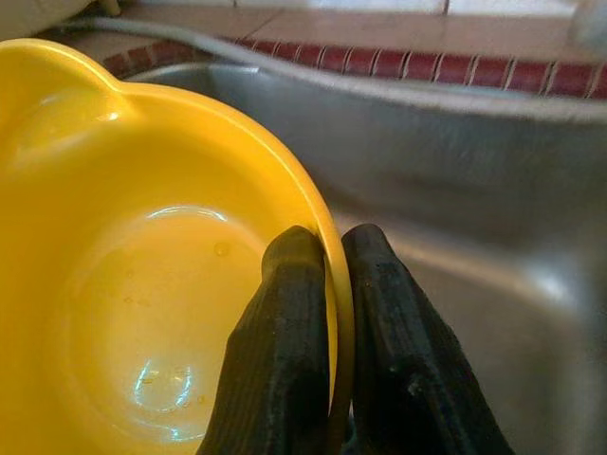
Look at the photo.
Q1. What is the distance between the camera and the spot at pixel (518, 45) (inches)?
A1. 8.4 inches

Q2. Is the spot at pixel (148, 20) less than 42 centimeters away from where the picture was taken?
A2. yes

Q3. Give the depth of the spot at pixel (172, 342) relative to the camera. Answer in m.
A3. 0.126 meters

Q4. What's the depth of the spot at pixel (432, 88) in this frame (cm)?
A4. 21.3 centimeters

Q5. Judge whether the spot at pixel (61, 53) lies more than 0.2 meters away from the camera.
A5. no

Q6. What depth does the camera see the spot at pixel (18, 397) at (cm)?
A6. 12.2 centimeters

